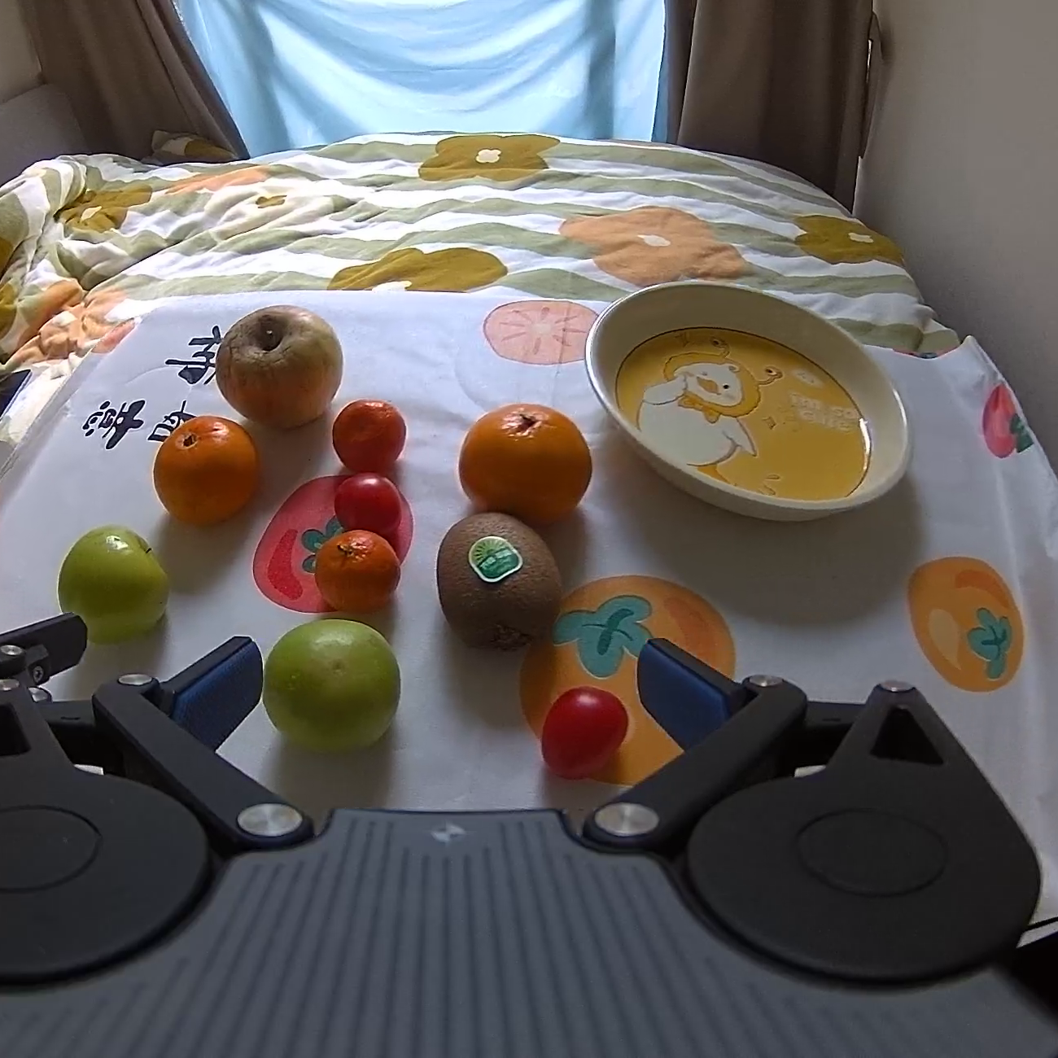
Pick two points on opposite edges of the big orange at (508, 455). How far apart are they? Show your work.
Physical size: about 6.0 cm
Opposite edges: (463, 442), (590, 481)
Size in the image = sqrt((590 - 463)^2 + (481 - 442)^2) = 133 px
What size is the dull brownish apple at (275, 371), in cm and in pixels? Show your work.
Physical size: about 6.8 cm
Opposite edges: (251, 420), (306, 310)
Size in the image = sqrt((306 - 251)^2 + (420 - 310)^2) = 123 px
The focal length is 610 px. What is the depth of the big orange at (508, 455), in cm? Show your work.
Distance = focal length * physical size / size in the image = 610 * 6.0 / 133 = 27.5 cm
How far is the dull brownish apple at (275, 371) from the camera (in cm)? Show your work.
Distance = focal length * physical size / size in the image = 610 * 6.8 / 123 = 33.7 cm
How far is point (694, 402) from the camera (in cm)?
33.0
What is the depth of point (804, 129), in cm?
107.7
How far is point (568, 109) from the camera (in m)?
1.339
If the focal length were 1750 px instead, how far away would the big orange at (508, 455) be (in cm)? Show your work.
Distance = focal length * physical size / size in the image = 1750 * 6.0 / 133 = 78.9 cm
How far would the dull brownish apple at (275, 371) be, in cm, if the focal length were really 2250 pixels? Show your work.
Distance = focal length * physical size / size in the image = 2250 * 6.8 / 123 = 124.4 cm
